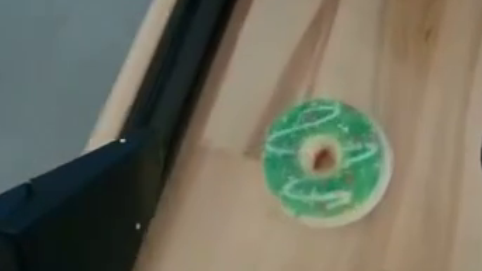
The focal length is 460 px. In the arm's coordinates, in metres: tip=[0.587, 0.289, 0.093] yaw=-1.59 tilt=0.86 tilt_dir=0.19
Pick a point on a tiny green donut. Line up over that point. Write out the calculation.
Tiny green donut: pixel (325, 162)
Spot straight below the gripper: (351, 195)
Offset right in the picture ≈ -0.008 m
Offset up in the picture ≈ 0.012 m
Picture right, in the arm's axes = (cos(yaw), sin(yaw)) = (cos(-1.59), sin(-1.59)) = (-0.019, -1.000)
Picture up, in the arm's axes = (-sin(yaw), cos(yaw)) = (1.000, -0.019)
Move = offset right × picture right + offset up × picture up = -0.008 × (-0.019, -1.000) + 0.012 × (1.000, -0.019) = (0.012, 0.008) m
Target = tip + move = (0.587, 0.289) + (0.012, 0.008) = (0.599, 0.297) m
Distance to move = √(0.012² + 0.008²) = 0.014 m
Lined up already (within 0.02 m)? 0.014 < 0.02, so yes
